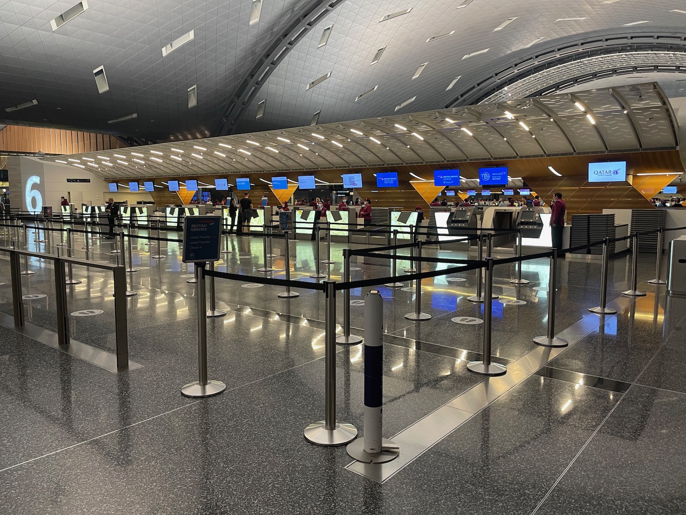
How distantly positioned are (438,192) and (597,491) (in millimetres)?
26504

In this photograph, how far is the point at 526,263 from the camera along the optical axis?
14.4 meters

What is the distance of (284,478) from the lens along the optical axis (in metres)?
3.05

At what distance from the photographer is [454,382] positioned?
4770mm

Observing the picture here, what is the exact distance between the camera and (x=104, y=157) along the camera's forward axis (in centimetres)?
4147

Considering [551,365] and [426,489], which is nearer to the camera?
[426,489]

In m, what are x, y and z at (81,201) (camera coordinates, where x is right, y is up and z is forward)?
(-26.40, 5.68, 49.56)

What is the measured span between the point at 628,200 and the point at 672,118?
4.19m

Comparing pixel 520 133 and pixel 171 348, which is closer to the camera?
pixel 171 348

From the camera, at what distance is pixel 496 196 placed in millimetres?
45781

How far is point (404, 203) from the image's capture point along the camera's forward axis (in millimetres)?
29188

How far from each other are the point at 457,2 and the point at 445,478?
43.3 meters

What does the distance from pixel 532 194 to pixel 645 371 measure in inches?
1723

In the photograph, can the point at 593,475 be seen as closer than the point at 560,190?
Yes

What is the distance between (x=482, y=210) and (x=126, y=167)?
37491 millimetres

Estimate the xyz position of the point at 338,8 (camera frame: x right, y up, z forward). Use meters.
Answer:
(-0.38, 19.85, 39.22)

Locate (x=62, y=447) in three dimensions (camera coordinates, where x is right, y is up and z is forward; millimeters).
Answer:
(-1957, -1320, 3422)

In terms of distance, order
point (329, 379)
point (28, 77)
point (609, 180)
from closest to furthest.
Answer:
point (329, 379)
point (609, 180)
point (28, 77)

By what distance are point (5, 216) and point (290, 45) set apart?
89.3 ft

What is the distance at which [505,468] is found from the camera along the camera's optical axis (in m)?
3.19

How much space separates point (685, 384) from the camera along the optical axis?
4695 mm

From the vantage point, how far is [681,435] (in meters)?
3.67

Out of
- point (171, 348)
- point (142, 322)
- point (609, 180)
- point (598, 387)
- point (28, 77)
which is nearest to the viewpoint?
point (598, 387)
